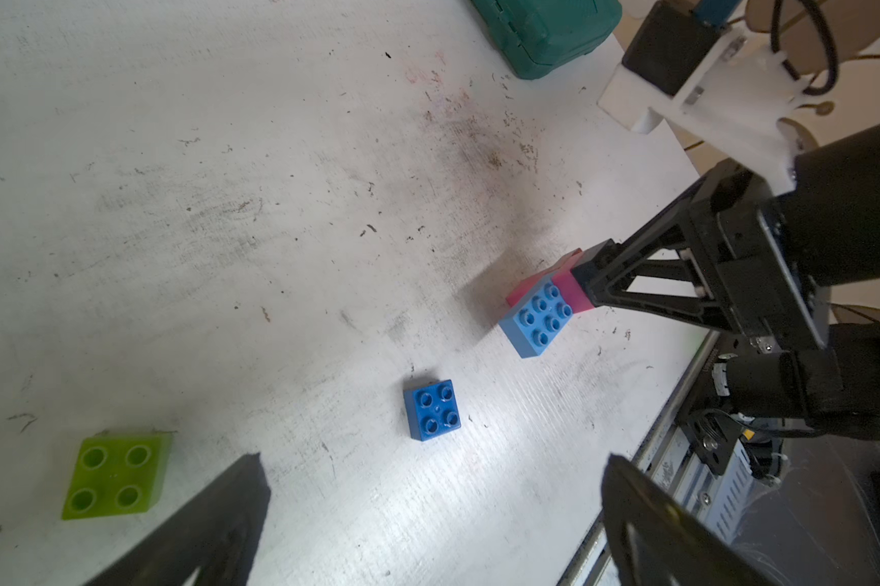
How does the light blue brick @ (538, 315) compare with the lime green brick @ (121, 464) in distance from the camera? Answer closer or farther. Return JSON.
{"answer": "farther"}

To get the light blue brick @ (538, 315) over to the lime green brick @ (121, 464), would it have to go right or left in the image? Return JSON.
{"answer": "left"}

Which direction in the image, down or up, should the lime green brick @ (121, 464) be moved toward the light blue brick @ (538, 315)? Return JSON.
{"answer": "up"}

